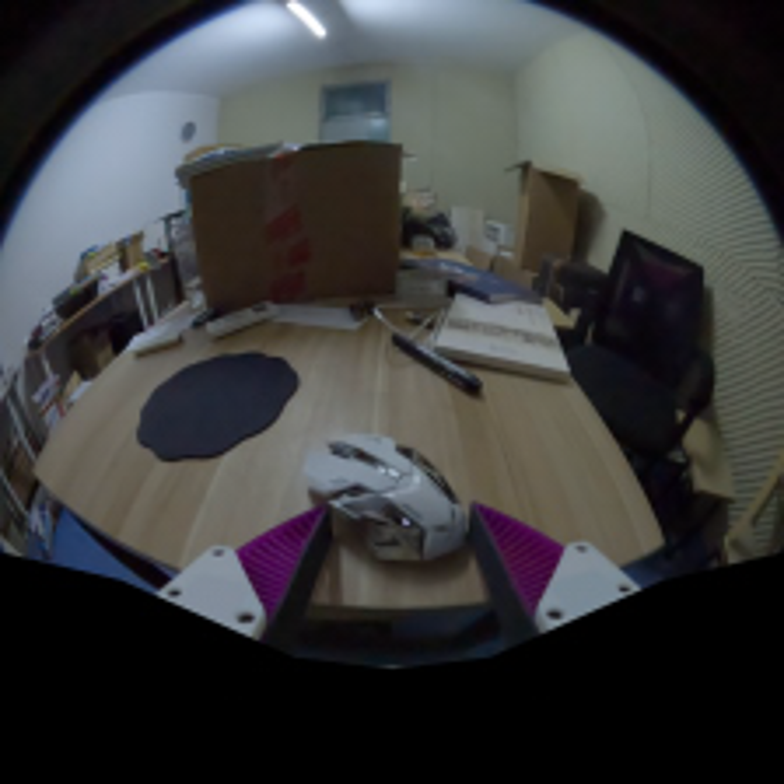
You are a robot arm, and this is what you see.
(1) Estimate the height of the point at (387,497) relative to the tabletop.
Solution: It's 1.7 in up.
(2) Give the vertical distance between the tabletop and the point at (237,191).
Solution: It's 9.6 in up.
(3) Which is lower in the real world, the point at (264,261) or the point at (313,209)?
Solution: It's the point at (264,261).
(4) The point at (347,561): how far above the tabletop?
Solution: It's 0.0 in up.
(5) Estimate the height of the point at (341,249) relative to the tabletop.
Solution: It's 3.7 in up.
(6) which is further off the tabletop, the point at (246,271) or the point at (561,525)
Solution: The point at (246,271) is higher.
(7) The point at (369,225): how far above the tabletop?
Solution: It's 5.5 in up.
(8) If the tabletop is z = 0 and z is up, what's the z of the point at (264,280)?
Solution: Its height is 1.9 in.
